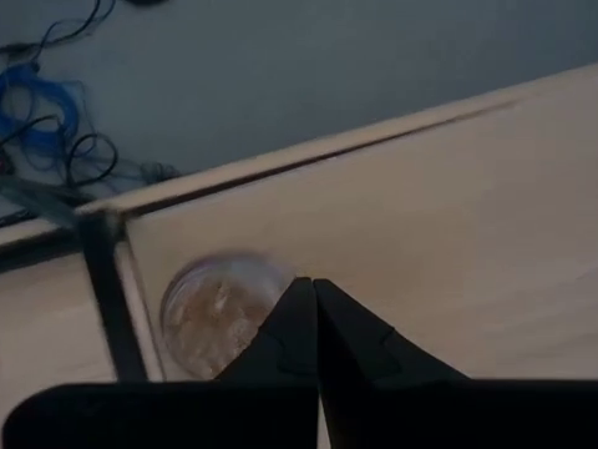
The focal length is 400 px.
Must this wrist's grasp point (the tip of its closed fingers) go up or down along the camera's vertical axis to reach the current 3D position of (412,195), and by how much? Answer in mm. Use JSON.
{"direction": "up", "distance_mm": 32}

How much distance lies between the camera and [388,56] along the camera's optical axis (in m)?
1.100

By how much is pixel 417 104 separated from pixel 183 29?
2.230 feet

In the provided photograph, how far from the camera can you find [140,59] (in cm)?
111.2

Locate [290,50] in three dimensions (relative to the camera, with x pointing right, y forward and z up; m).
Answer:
(-0.024, 1.107, 0.476)

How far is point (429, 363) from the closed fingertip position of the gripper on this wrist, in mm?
49

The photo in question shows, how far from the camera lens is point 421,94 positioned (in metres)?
1.092

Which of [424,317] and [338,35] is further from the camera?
[338,35]

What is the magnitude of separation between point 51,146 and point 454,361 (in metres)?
1.220

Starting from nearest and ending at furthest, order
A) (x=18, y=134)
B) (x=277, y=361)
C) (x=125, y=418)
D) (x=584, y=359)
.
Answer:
(x=125, y=418)
(x=277, y=361)
(x=584, y=359)
(x=18, y=134)

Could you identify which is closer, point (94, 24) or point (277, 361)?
point (277, 361)

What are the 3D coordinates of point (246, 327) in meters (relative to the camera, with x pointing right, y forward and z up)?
(-0.021, 0.160, -0.041)

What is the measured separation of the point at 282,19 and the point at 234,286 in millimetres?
1121

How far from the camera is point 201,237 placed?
165 millimetres

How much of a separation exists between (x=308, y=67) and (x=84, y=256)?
1066mm

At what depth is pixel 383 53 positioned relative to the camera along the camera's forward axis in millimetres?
1101

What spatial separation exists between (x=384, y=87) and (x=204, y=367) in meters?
1.060

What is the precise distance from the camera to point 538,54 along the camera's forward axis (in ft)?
3.591

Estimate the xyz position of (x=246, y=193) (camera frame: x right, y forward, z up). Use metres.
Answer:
(-0.022, 0.167, 0.013)

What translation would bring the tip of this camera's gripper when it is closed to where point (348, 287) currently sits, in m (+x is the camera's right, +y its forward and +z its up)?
(0.015, 0.053, -0.005)

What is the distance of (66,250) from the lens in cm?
30.4

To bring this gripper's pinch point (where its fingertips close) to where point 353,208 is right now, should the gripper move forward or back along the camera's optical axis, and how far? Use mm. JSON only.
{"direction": "forward", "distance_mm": 56}

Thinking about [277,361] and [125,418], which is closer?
[125,418]

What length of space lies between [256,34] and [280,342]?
1.184 metres

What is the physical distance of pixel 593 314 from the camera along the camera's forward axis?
0.161 metres

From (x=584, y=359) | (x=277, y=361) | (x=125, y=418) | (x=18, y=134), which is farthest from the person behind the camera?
(x=18, y=134)

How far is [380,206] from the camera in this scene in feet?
0.542
